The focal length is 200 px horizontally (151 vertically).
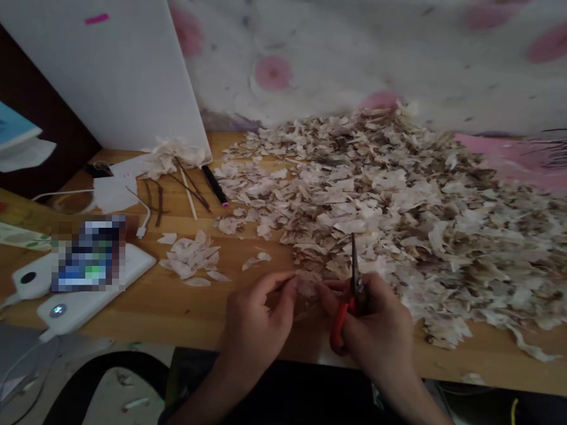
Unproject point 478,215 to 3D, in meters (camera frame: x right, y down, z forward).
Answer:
(0.315, 0.006, 0.360)

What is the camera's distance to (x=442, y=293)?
291 millimetres

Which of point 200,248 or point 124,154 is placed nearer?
point 200,248

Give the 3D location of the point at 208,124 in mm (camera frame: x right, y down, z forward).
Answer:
(-202, -309, 505)

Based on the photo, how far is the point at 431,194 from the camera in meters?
0.37

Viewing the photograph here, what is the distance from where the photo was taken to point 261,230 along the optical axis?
1.119 ft

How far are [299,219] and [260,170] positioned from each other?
178 millimetres

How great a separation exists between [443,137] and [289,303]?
0.49m

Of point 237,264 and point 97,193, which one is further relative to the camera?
point 97,193

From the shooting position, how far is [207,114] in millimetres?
480

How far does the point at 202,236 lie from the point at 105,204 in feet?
0.78

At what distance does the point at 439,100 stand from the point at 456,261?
43.9 centimetres

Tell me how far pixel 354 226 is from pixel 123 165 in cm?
51.7

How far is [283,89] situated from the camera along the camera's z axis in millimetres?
415

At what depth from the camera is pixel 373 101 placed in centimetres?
45.5

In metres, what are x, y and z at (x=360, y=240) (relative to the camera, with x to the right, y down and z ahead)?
(0.110, 0.055, 0.309)

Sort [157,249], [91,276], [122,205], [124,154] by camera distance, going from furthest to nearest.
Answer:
1. [124,154]
2. [122,205]
3. [157,249]
4. [91,276]

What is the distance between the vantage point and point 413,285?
0.966 ft

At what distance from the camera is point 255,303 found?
0.20 m

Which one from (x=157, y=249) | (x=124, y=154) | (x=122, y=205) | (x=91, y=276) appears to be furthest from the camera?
(x=124, y=154)

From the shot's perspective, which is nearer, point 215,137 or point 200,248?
point 200,248

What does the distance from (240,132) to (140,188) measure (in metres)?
0.33

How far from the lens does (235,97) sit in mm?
433
